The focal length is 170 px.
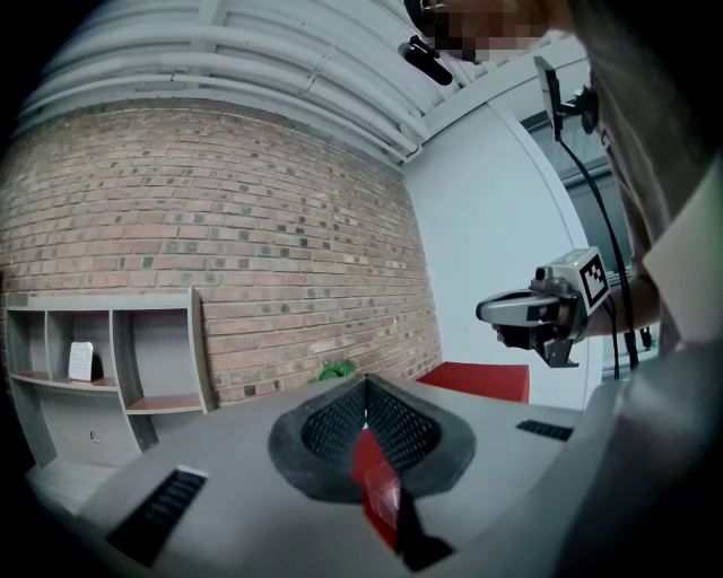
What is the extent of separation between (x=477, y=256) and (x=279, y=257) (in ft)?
4.160

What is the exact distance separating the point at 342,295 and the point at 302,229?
1.223 ft

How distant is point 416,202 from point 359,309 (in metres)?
1.248

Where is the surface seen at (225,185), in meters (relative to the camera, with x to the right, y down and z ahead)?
(-0.588, -0.458, 0.557)

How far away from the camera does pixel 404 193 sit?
1472 mm

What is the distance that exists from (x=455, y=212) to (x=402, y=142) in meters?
0.733

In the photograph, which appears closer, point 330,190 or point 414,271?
point 330,190

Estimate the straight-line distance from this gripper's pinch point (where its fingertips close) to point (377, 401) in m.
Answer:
0.022

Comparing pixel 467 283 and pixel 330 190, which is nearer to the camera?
pixel 330 190

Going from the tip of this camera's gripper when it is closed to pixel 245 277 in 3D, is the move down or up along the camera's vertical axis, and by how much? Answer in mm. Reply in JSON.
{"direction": "up", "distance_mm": 104}

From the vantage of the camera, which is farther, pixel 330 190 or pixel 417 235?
pixel 417 235

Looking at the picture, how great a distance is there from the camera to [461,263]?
1183 millimetres

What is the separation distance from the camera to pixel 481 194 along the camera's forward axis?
40.20 inches

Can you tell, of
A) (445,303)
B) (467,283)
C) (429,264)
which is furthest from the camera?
(429,264)

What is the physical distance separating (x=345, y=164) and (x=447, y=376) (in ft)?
5.264

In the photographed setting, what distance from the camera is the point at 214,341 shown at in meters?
0.466

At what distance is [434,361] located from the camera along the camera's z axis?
1207 mm

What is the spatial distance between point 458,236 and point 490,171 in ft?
1.920

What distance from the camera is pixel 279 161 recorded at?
2.422 ft

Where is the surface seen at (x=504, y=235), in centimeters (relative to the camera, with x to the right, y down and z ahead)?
(98.1, -37.5, 92.4)

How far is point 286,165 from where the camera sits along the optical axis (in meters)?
0.761

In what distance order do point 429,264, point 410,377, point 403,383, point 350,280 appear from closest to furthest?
point 403,383 < point 350,280 < point 410,377 < point 429,264

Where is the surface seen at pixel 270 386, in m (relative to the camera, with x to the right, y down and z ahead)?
(-0.336, 0.363, 0.547)

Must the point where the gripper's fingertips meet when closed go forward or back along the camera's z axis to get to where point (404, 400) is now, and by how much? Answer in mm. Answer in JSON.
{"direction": "back", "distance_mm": 38}

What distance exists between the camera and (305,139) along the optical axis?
2.870 ft

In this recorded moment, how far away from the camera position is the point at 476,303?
1094mm

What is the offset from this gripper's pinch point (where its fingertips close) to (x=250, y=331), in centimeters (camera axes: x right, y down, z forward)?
(-40.9, 9.7, 44.0)
